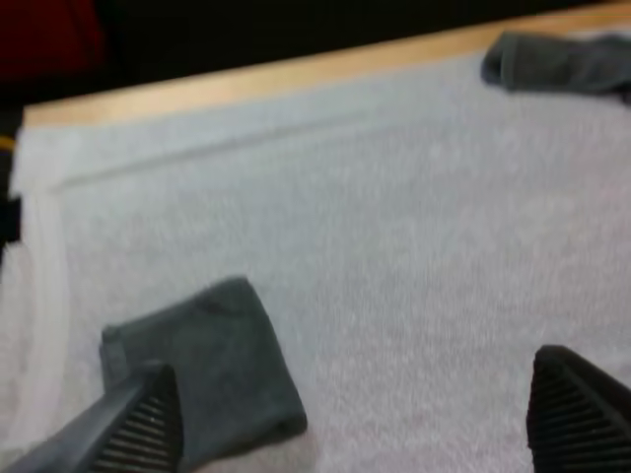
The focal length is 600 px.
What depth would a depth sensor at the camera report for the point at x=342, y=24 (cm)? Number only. 113.4
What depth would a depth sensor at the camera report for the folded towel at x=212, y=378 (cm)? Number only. 48.7
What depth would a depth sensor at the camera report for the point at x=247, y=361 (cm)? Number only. 49.2
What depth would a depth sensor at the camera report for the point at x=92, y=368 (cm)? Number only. 52.0
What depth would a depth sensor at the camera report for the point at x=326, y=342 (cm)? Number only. 52.2
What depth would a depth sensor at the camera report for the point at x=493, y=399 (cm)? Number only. 48.1
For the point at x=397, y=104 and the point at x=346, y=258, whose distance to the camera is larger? point at x=397, y=104
